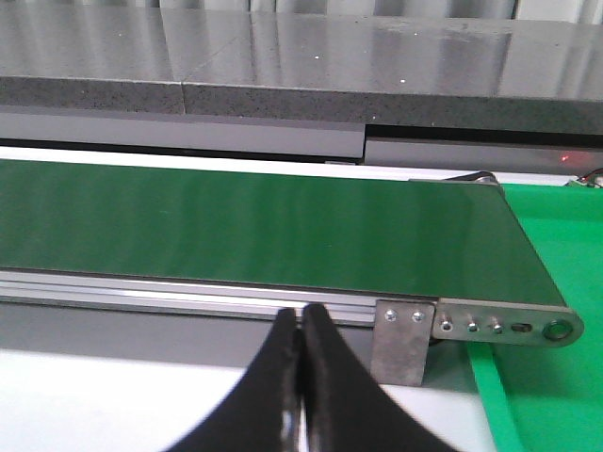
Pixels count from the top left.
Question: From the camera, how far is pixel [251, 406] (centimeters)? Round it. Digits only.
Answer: 7

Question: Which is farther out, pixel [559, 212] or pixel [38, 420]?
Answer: pixel [559, 212]

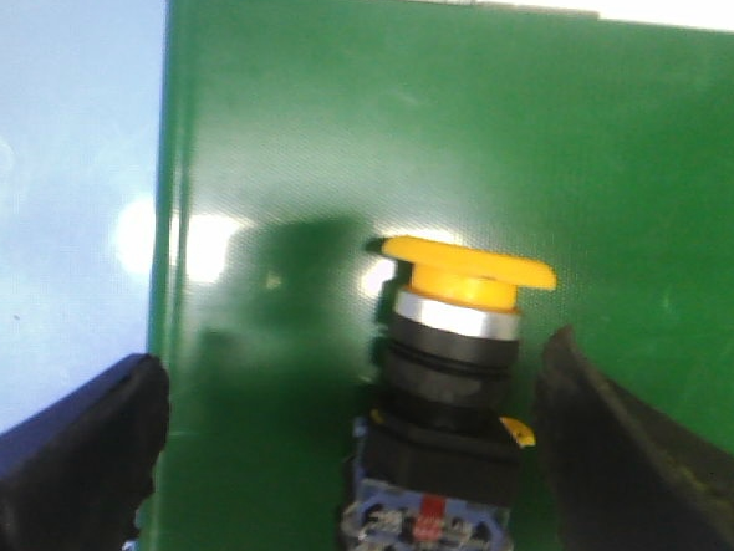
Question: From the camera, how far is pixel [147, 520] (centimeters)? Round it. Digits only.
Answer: 16

